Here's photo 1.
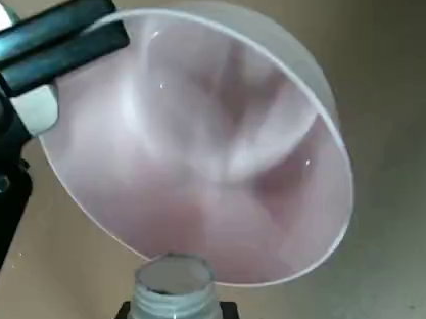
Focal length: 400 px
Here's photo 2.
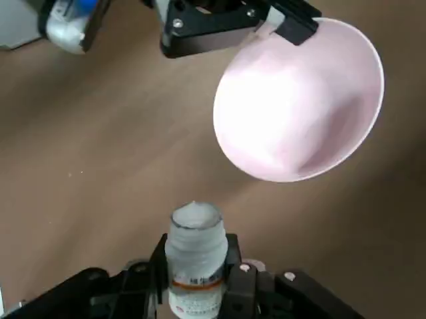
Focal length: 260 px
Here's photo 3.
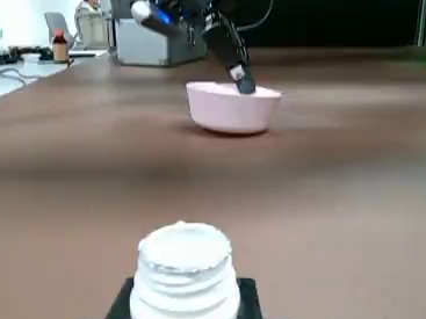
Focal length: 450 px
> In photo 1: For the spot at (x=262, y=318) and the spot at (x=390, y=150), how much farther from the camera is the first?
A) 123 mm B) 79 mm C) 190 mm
B
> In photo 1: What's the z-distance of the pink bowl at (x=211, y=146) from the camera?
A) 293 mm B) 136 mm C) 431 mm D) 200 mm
D
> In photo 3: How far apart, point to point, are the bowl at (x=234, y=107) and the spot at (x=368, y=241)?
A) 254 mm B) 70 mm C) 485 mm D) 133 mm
A
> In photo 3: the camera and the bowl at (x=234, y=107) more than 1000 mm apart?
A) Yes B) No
B
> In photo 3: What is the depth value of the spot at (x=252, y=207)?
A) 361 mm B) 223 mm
A
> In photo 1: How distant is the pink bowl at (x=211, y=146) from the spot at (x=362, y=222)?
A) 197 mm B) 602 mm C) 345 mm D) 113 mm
A
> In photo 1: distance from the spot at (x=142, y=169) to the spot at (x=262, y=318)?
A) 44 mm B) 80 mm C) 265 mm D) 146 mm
C
